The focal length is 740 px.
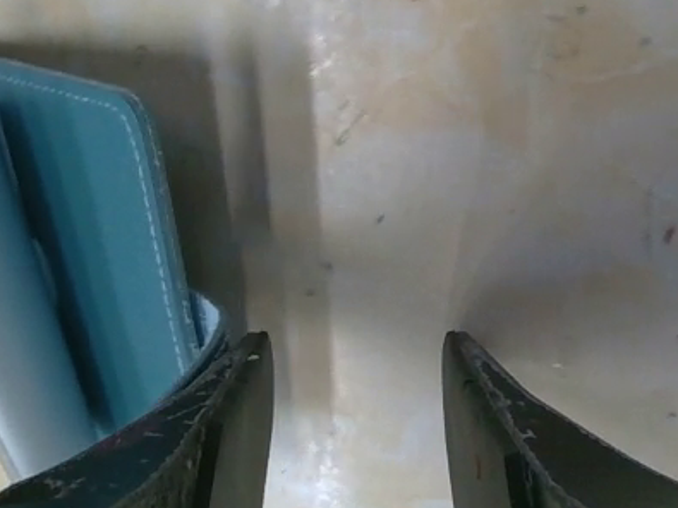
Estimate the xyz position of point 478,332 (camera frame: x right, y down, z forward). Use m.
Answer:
(0.028, 0.016, 0.147)

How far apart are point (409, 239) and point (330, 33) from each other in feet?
0.137

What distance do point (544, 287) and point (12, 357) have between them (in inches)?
4.42

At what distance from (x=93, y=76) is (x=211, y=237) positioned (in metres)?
0.044

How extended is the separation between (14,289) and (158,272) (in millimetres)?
34

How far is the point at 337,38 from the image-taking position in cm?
13.5

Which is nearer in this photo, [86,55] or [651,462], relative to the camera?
[651,462]

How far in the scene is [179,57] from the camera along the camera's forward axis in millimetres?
154

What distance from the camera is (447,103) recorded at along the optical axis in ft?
0.424

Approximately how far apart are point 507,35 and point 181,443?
0.080 m

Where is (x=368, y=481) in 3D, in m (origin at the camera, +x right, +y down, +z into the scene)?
(0.007, 0.055, 0.181)

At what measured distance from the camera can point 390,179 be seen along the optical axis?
0.142 metres

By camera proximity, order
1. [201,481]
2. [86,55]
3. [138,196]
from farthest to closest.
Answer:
[86,55] > [138,196] > [201,481]

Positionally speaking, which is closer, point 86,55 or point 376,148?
point 376,148

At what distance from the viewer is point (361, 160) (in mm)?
143

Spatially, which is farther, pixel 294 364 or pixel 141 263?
pixel 294 364

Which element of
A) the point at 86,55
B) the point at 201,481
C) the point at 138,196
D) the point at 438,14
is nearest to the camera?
the point at 201,481

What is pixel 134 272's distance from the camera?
15.5cm

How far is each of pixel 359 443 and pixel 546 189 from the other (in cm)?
8.1

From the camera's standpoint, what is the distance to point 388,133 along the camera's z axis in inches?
5.43

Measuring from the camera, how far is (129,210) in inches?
5.79

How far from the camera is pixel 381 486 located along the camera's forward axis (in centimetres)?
18.0

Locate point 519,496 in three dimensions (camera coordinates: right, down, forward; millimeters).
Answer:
(19, 25, 77)
